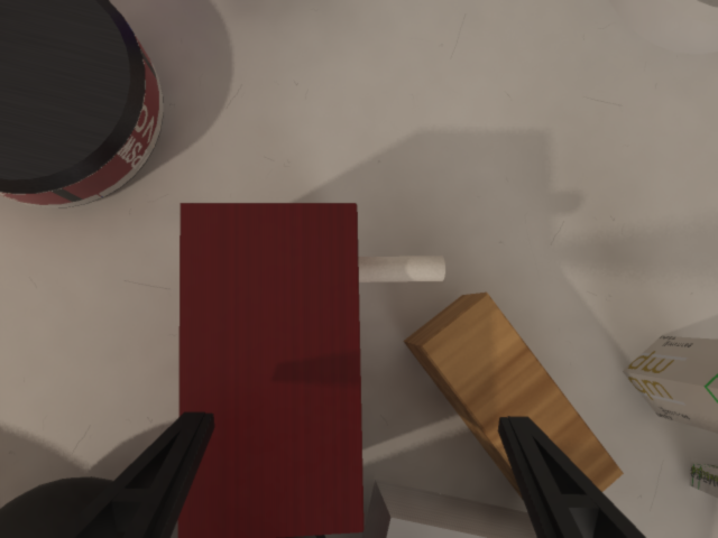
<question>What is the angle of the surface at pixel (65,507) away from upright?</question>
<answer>27 deg</answer>
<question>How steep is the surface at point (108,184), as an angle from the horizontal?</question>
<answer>90 deg</answer>
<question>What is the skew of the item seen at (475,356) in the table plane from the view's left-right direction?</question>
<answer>53 deg</answer>
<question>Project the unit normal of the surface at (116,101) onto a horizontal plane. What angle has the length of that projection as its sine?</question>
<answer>0 deg</answer>
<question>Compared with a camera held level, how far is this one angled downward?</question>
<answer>83 deg</answer>
